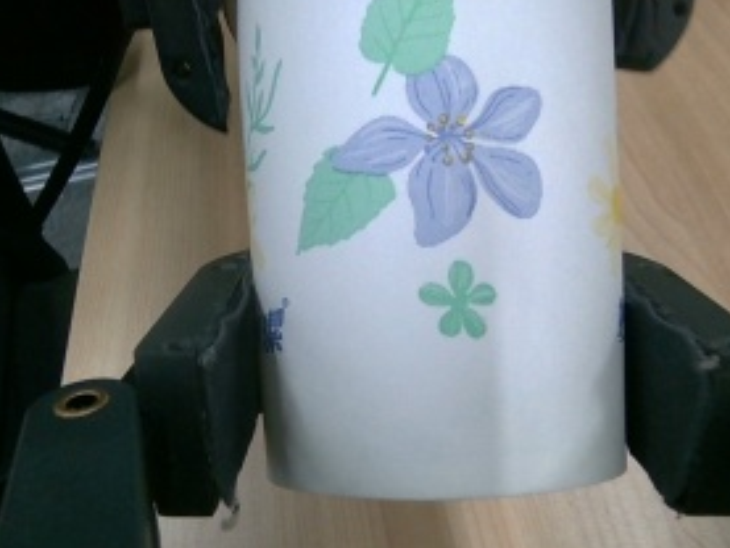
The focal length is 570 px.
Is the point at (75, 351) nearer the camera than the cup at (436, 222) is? no
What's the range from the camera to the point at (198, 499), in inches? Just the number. 2.8
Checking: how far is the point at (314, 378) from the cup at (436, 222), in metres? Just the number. 0.026
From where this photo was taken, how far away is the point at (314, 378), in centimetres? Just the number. 7.7
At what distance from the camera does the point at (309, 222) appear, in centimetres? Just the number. 7.6
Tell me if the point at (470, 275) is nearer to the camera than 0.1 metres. yes
